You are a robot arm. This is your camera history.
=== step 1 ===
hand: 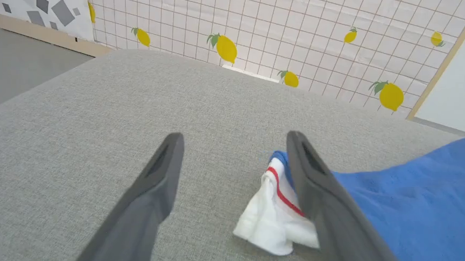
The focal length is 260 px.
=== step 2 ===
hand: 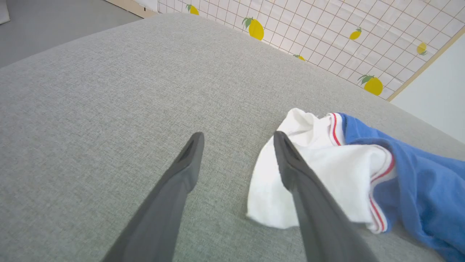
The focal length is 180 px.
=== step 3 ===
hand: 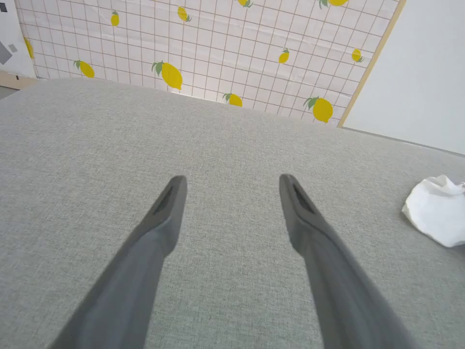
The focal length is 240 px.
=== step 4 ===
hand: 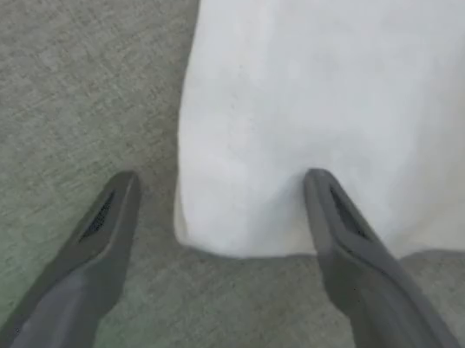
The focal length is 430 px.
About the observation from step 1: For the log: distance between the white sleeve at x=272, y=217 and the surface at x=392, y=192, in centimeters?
About 13.8 cm apart.
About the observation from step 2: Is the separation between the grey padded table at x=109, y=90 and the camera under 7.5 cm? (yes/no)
No.
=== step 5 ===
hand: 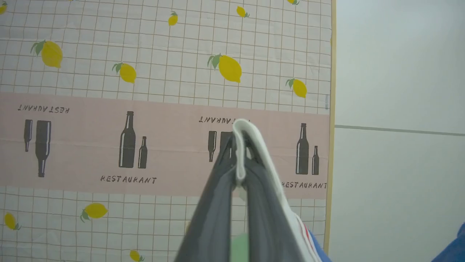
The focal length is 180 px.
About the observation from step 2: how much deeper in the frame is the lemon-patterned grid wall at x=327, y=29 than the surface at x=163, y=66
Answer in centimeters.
48.8 cm farther.
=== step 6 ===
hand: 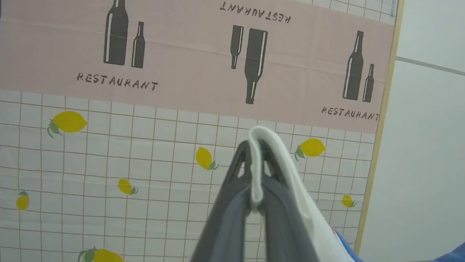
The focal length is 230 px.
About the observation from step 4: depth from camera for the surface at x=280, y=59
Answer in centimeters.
10.9 cm from the camera.
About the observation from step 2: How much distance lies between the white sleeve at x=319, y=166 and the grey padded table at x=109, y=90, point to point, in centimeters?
Somewhere around 21.7 cm.
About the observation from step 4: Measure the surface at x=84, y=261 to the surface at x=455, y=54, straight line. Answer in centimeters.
10.9 cm or so.
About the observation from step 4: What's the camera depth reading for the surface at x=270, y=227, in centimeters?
It's about 10.1 cm away.
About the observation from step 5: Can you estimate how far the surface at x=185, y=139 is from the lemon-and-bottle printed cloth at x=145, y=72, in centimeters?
Approximately 25.6 cm.
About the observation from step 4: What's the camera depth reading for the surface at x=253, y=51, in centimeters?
Roughly 10.9 cm from the viewpoint.
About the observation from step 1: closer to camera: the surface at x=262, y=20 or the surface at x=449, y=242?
Closer: the surface at x=449, y=242
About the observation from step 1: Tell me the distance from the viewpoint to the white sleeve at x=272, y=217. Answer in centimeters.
About 18.2 cm.
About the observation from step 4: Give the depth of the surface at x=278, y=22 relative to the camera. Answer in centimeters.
11.1 cm.
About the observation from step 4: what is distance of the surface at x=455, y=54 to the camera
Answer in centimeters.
Depth: 11.7 cm.
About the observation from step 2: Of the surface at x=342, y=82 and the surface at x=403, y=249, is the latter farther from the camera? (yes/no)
No.
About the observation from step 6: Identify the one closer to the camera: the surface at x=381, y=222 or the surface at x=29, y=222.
The surface at x=29, y=222 is closer to the camera.
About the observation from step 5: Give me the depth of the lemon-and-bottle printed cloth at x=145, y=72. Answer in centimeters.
Close to 57.8 cm.
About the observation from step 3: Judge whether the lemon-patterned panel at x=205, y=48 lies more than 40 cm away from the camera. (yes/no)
Yes.
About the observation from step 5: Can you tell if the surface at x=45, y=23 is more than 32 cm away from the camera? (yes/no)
Yes.
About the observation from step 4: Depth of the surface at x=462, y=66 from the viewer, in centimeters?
The camera is 11.7 cm from the surface at x=462, y=66.
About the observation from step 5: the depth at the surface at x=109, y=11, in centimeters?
57.1 cm, roughly.
